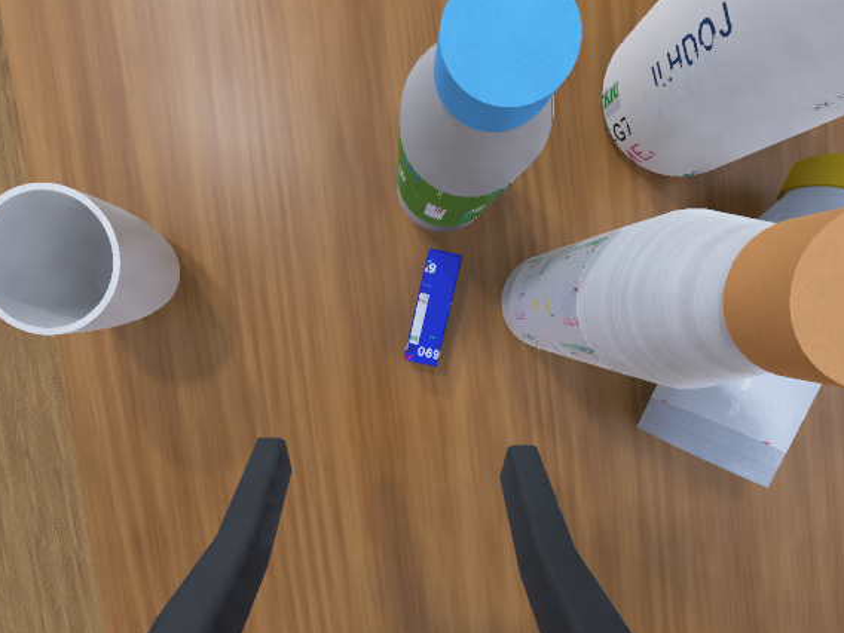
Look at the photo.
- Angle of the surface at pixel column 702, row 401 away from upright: 36 deg
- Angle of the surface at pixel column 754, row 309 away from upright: 0 deg
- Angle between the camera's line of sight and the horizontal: 85 deg
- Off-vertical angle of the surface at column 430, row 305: 90 deg
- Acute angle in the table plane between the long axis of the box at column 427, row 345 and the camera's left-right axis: 77 deg
